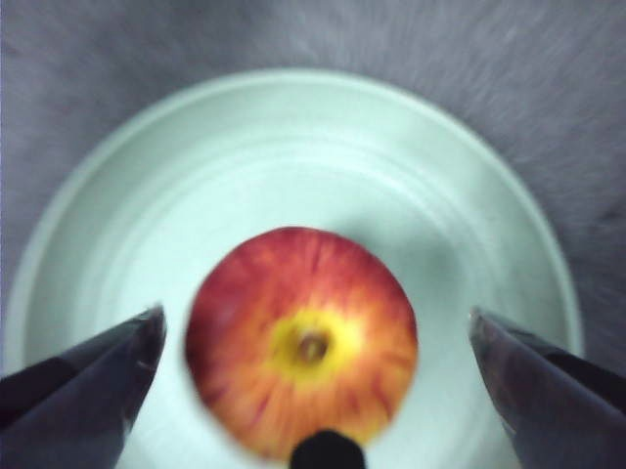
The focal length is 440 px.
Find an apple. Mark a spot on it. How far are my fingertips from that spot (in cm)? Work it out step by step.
Where the fingertips would meet: at (320, 318), depth ≈ 13.4 cm
Apple: at (300, 344), depth ≈ 11.2 cm
Ahead = object depth - fingertip depth = 11.2 - 13.4 = -2.2 cm
Right of the fingertips ≈ -0.5 cm
Down from the fingertips ≈ 0.2 cm
Straight-line distance = sqrt(ahead^2 + right^2 + down^2) = sqrt((-2.2)^2 + (-0.5)^2 + 0.2^2) = 2.3 cm
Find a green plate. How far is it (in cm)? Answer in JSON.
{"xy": [240, 156], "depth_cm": 18.4}
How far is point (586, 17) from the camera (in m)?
0.19
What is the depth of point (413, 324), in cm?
11.6
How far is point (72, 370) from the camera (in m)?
0.09
